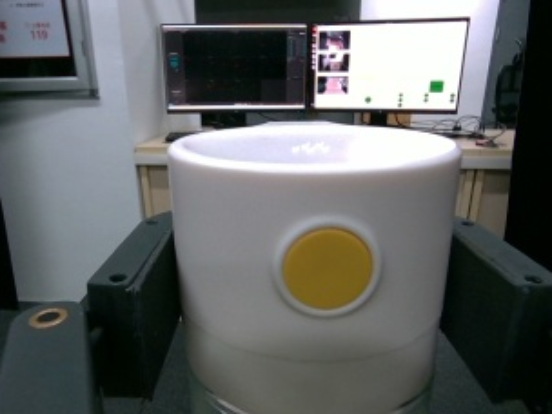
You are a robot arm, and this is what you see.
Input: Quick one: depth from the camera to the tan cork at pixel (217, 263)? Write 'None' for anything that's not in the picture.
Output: None
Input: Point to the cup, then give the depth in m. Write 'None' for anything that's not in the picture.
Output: (313, 266), 0.06 meters
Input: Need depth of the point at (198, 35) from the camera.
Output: From the look of it, the point at (198, 35) is 1.49 meters from the camera.
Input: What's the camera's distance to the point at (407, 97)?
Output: From the viewpoint of this photo, the point at (407, 97) is 1.49 meters away.
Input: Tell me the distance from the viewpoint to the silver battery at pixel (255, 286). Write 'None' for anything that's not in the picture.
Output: None
